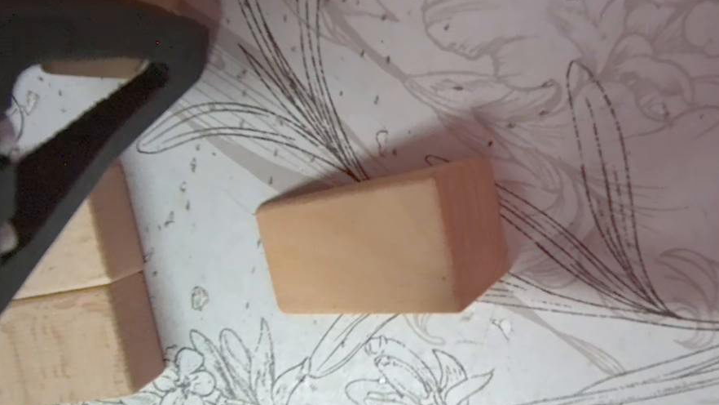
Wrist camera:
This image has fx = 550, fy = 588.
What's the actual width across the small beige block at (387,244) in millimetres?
Looks like 29 millimetres.
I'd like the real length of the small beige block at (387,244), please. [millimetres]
around 63 millimetres
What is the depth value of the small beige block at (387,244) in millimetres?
It's 128 millimetres away.
